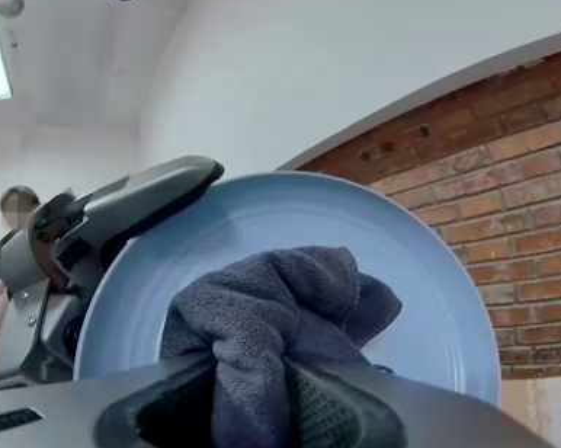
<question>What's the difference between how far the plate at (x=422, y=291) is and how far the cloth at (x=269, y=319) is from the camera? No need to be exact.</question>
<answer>~8 centimeters</answer>
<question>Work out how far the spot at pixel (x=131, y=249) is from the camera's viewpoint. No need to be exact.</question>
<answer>~12 centimeters</answer>
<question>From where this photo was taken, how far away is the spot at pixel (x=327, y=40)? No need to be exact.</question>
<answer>~64 centimeters</answer>
